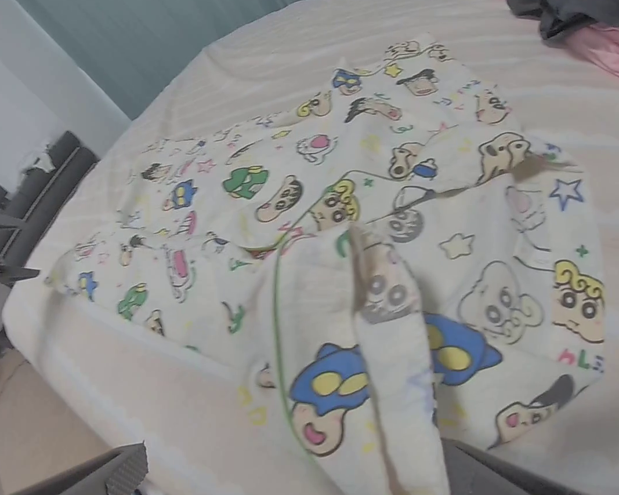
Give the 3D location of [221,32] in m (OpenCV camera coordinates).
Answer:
(-0.477, -1.279, 1.549)

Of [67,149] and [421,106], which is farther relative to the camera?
[67,149]

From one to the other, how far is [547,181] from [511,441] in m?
0.167

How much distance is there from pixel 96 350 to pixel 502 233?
392mm

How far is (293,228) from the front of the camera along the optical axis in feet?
0.765

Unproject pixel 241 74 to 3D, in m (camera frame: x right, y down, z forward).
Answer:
(-0.147, -0.401, 0.643)

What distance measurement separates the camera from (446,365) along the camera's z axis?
0.124 m

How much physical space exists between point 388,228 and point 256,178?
6.48 inches

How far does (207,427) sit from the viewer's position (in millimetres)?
174

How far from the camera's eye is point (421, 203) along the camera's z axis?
0.221 meters

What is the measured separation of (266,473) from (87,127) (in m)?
2.648

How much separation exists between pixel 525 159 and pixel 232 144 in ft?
1.128

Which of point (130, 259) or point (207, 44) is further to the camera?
point (207, 44)

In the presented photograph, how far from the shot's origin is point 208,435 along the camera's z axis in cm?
17.0

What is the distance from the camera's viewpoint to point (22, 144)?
61.31 inches

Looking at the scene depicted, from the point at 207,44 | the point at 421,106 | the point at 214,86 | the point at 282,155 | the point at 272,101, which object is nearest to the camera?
the point at 421,106

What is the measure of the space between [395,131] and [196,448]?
31.0 cm

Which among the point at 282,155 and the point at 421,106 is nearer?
the point at 421,106

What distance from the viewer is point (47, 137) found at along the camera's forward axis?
1.691 metres

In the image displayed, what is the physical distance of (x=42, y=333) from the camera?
369 millimetres

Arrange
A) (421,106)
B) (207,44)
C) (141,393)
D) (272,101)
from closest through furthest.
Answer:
(141,393) < (421,106) < (272,101) < (207,44)

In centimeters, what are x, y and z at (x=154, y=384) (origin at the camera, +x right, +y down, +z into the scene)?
(-12.9, 11.1, 21.3)

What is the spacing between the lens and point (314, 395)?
122 millimetres
